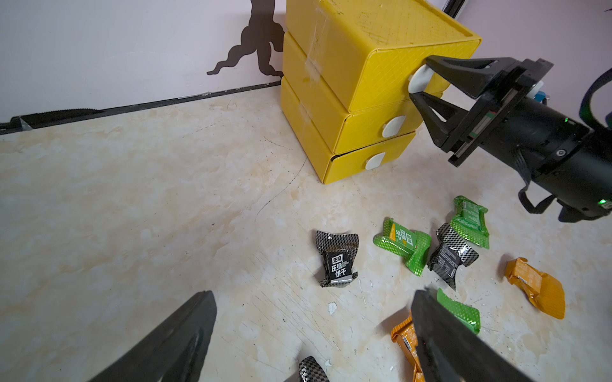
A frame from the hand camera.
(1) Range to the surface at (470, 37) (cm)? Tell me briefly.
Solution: The surface at (470, 37) has a depth from the camera of 26.7 cm.
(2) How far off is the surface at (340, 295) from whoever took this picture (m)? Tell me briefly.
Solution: Along the camera's viewing axis, the surface at (340, 295) is 0.294 m out.
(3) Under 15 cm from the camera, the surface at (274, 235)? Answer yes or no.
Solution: No.
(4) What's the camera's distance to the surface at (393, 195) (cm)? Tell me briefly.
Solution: Looking through the camera, the surface at (393, 195) is about 40.0 cm away.
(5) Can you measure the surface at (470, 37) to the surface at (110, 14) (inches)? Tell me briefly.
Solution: Going straight from the surface at (470, 37) to the surface at (110, 14) covers 20.8 in.
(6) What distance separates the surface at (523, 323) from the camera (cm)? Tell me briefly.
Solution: The surface at (523, 323) sits 31.6 cm from the camera.
